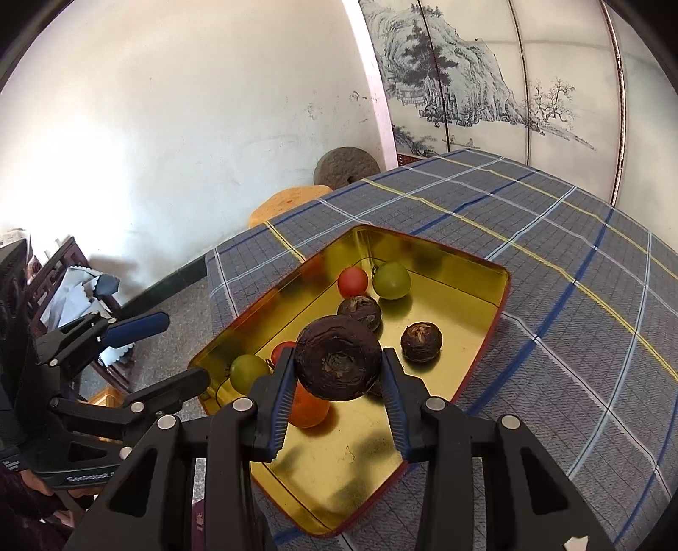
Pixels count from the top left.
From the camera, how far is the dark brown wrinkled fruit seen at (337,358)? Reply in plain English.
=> Its depth is about 0.111 m.
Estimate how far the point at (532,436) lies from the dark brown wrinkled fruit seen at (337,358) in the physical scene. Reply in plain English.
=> roughly 0.084 m
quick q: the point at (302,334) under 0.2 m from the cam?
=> yes
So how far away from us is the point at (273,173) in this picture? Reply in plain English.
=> Close to 1.485 m.
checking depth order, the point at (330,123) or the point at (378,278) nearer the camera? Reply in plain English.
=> Closer: the point at (378,278)
